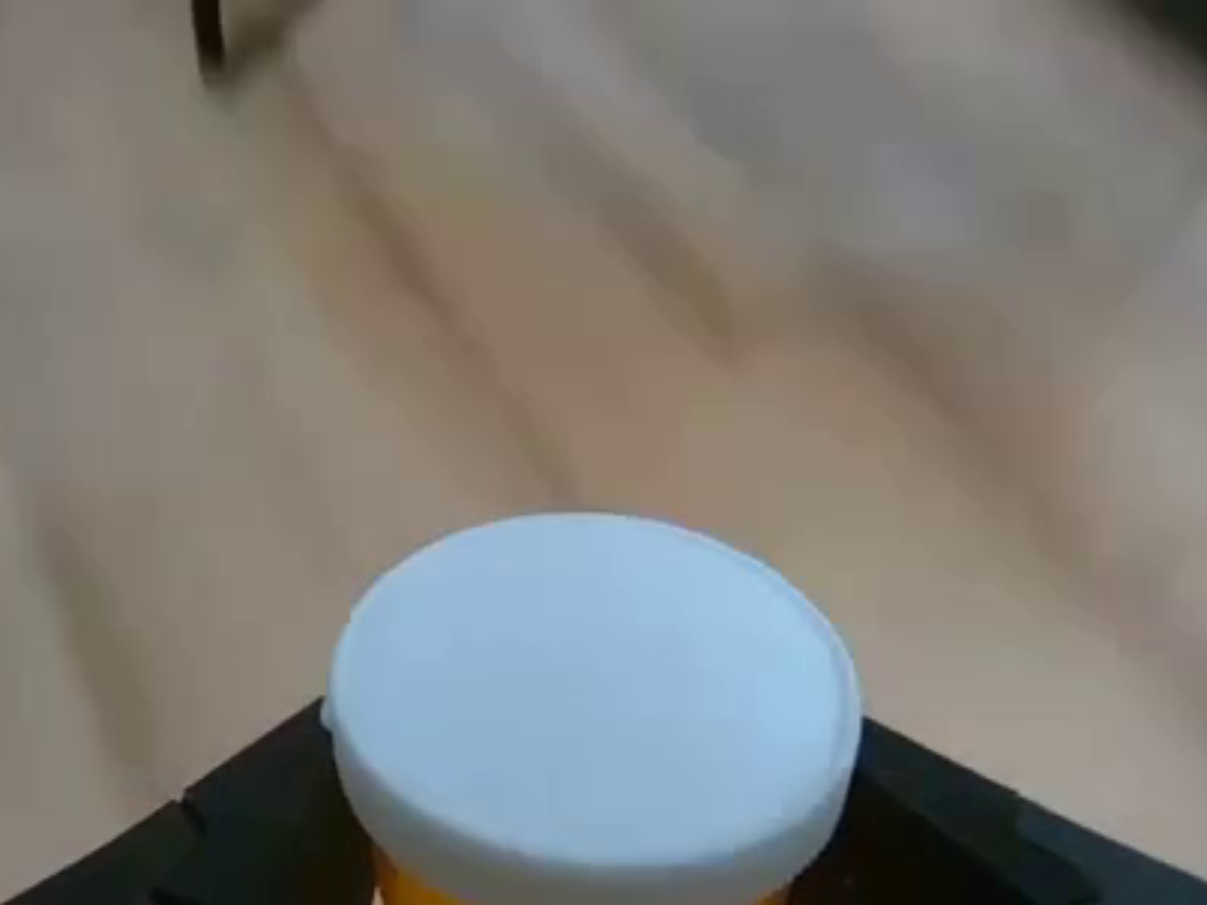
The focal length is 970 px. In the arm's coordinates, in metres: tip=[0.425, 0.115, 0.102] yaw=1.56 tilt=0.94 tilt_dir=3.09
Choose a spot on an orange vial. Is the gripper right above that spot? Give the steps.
Orange vial: pixel (591, 807)
Where the gripper would land: (580, 705)
Gap right in the image: about -0.005 m
Gap up in the image: about -0.021 m
Image right, in the arm's axes = (cos(yaw), sin(yaw)) = (cos(1.56), sin(1.56)) = (0.011, 1.000)
Image up, in the arm's axes = (-sin(yaw), cos(yaw)) = (-1.000, 0.011)
Move = gap right * image right + gap up * image up = -0.005 * (0.011, 1.000) + (-0.021) * (-1.000, 0.011) = (0.021, -0.005) m
Goal = tip + move = (0.425, 0.115) + (0.021, -0.005) = (0.446, 0.110) m
Length of the move = sqrt(0.021^2 + (-0.005)^2) = 0.022 m
Lined up (within 0.02 m)? 0.022 >= 0.02, so no
